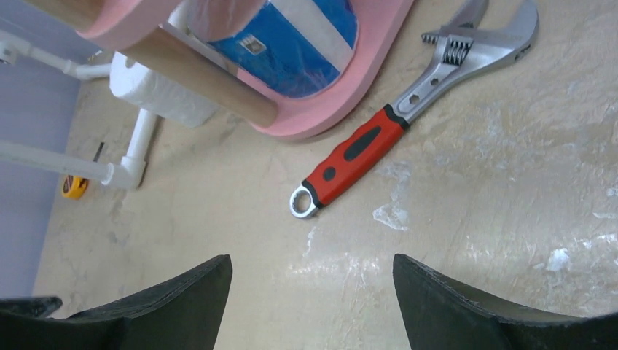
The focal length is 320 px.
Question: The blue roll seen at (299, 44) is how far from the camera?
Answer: 23.8cm

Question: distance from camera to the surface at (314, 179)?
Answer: 29.8cm

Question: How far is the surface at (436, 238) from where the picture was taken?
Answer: 24.0cm

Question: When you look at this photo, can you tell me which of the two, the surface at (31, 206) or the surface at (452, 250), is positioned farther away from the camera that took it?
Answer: the surface at (31, 206)

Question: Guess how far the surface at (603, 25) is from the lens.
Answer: 21.3cm

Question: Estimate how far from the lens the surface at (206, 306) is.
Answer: 11.1cm

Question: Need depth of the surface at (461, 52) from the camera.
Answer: 24.8cm

